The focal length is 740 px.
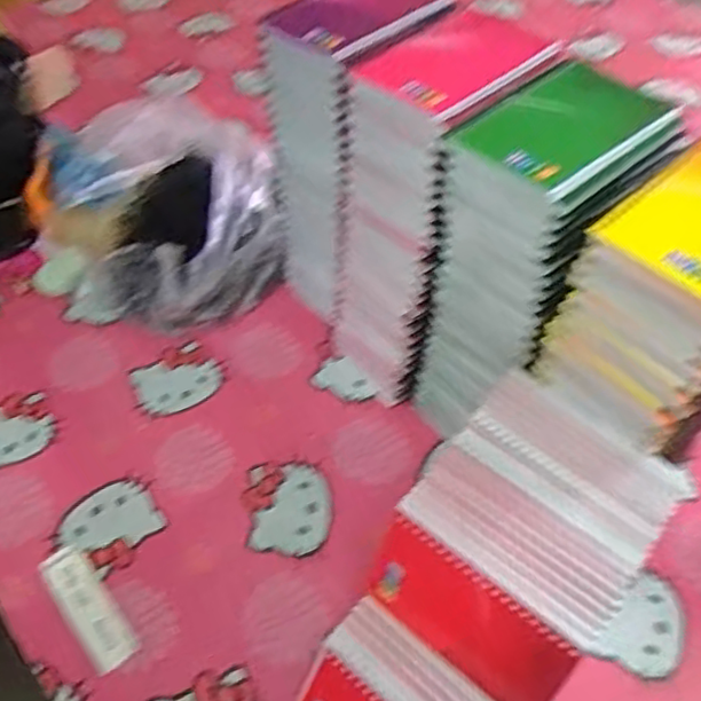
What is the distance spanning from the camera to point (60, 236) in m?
0.78

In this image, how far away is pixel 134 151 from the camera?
0.78 metres

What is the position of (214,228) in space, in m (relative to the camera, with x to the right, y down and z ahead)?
(-0.129, -0.116, 0.699)

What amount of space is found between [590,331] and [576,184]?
0.285 ft

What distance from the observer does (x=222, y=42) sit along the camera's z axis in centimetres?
111.9

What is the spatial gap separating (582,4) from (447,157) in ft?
2.88

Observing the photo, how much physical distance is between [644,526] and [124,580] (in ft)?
1.25

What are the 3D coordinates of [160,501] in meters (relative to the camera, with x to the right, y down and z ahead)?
(-0.158, 0.125, 0.614)

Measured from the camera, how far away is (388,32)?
531mm

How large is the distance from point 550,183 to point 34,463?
48.4 centimetres

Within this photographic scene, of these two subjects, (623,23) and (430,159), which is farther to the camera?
(623,23)

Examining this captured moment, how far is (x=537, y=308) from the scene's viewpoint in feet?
1.58

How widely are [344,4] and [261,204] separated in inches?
8.85

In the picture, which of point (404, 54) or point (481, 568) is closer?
point (481, 568)

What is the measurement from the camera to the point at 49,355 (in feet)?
2.36

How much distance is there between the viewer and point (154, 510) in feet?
2.00

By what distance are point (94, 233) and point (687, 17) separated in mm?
995

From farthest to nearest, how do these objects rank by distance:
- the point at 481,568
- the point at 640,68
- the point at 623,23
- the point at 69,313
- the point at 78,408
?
the point at 623,23 > the point at 640,68 > the point at 69,313 > the point at 78,408 > the point at 481,568

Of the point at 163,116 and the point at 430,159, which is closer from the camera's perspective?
the point at 430,159

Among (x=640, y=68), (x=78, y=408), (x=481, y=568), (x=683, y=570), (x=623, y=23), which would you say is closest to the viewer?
(x=481, y=568)

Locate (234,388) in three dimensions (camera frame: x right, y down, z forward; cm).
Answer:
(-10.8, 3.6, 68.7)

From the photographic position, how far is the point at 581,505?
45.2 cm

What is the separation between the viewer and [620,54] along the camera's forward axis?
1054mm
